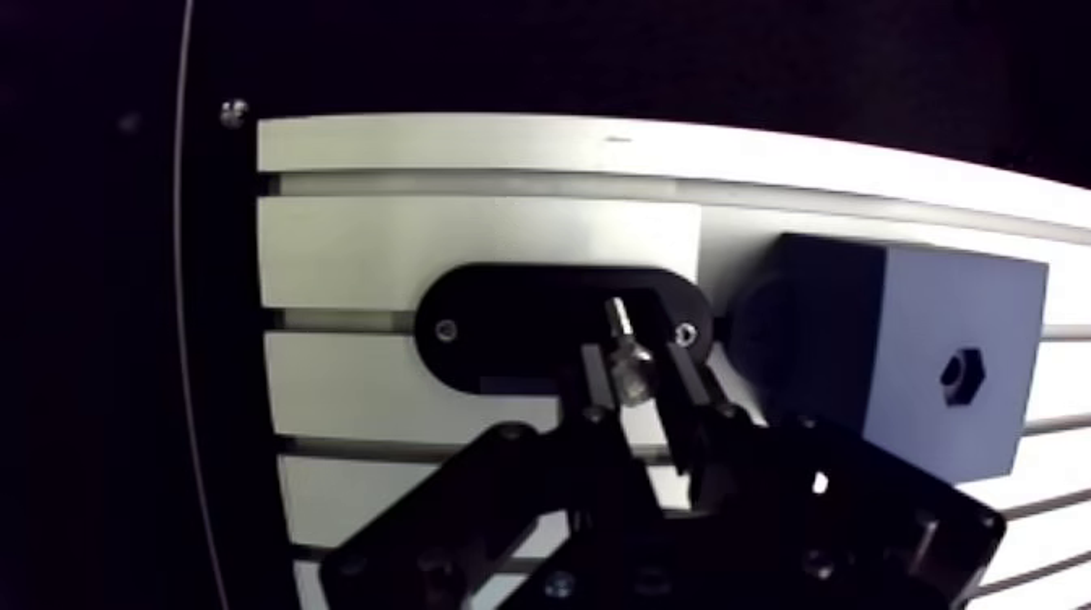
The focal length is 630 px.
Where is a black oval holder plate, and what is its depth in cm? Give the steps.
Position in the image: (508, 317)
Opposite edges: (414, 329), (711, 329)
Span in the image = 711 − 414 = 297 px
True span ≈ 10.2 cm
Distance from the camera = focal length × true span ÷ span in the image = 630 × 10.2 ÷ 297 = 21.6 cm
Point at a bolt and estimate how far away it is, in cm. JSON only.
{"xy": [445, 326], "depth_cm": 20.8}
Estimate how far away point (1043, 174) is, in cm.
21.4
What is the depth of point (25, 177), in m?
0.207
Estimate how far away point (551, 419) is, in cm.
22.6
